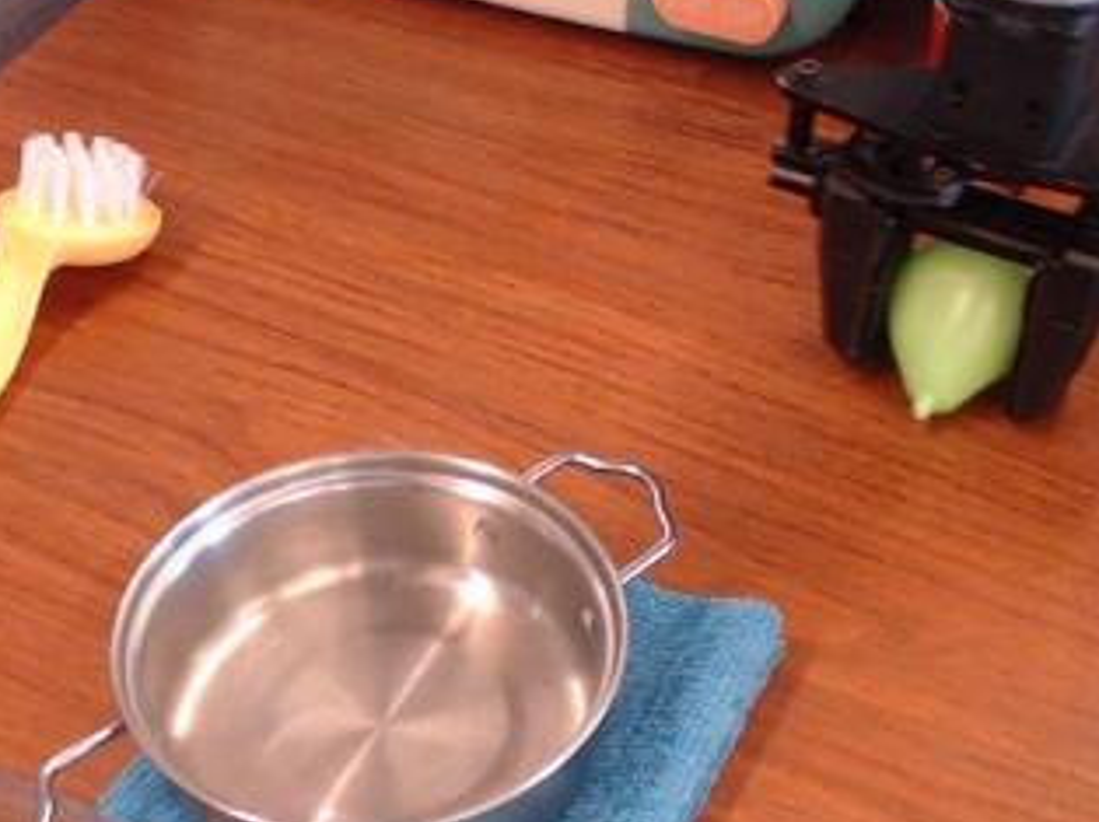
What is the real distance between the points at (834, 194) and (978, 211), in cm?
3.2
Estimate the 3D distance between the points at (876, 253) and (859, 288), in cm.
0.9
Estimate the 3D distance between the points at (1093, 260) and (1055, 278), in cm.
1.0
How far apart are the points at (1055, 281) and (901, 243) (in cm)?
5.2
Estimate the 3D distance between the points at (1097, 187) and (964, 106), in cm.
3.3
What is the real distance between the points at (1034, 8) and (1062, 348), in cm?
8.4
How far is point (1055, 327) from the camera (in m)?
0.47
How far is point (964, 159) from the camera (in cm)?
45.2
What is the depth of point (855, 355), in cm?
50.0
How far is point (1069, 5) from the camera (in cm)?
41.5
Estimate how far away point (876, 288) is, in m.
0.49
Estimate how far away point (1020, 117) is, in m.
0.44
